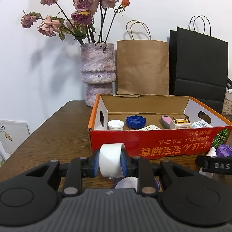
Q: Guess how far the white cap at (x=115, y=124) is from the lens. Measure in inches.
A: Its depth is about 13.6 in.
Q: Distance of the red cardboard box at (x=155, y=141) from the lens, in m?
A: I'd estimate 0.223 m.
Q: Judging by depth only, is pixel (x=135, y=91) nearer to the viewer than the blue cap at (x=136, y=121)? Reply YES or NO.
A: NO
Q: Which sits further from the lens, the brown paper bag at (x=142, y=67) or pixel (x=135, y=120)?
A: That's the brown paper bag at (x=142, y=67).
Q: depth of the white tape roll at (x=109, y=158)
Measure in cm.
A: It's roughly 12.3 cm from the lens.
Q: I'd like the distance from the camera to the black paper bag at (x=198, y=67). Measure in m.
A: The black paper bag at (x=198, y=67) sits about 0.411 m away.
